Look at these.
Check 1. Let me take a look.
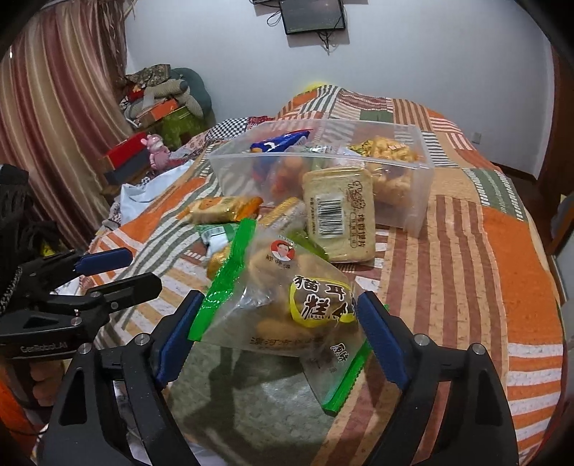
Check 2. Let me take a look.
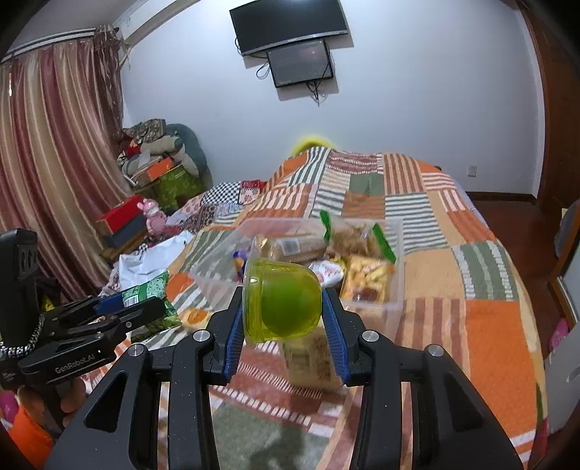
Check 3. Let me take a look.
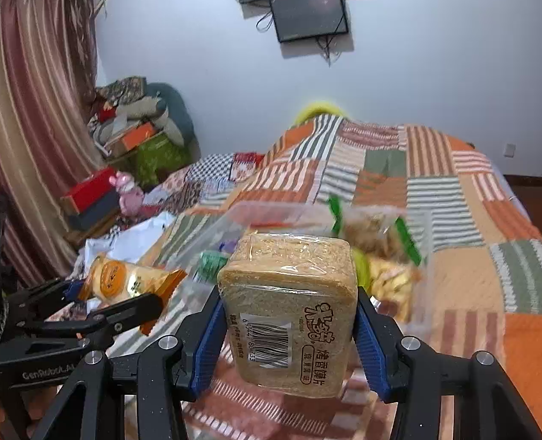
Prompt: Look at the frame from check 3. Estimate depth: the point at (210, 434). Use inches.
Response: 6.1 inches

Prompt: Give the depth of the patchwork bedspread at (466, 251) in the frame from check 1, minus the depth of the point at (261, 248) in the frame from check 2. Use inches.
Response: -3.3 inches

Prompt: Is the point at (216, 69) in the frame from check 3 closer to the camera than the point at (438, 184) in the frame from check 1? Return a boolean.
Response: false

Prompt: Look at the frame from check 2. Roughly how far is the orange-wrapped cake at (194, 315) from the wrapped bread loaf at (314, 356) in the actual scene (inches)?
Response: 7.1 inches

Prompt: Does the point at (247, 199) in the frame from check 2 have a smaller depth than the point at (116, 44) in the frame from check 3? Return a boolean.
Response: true

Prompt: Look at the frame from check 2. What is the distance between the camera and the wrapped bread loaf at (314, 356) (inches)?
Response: 6.5 inches

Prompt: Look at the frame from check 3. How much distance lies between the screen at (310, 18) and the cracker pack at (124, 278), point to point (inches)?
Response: 57.4 inches

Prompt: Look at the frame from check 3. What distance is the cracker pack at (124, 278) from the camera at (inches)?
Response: 6.6 inches

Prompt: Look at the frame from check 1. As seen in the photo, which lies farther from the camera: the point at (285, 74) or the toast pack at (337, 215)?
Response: the point at (285, 74)

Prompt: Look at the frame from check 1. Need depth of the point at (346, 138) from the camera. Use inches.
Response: 12.0 inches

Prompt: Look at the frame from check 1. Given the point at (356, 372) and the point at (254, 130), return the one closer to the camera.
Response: the point at (356, 372)

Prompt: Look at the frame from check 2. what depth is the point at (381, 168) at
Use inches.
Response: 25.5 inches

